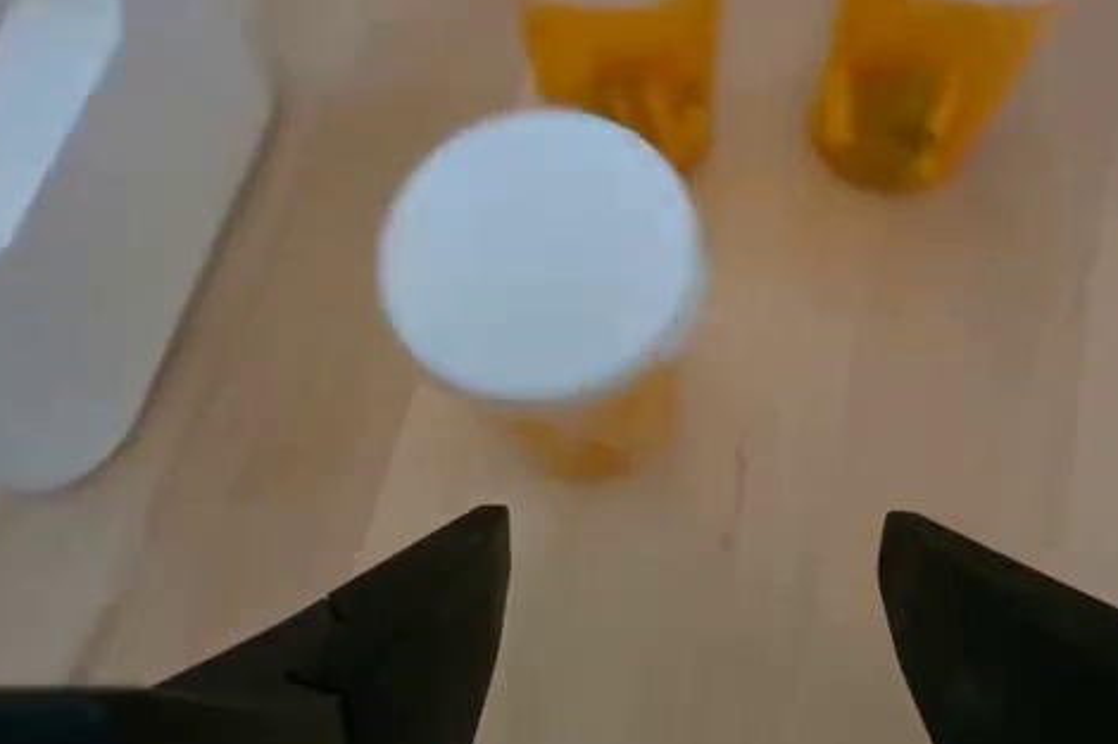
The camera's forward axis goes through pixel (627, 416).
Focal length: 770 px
Prompt: Estimate the camera-relative 3D coordinates of the small bottle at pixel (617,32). Units: metres. Axes: x right, y down, z forward.
Response: (-0.002, -0.067, 0.132)

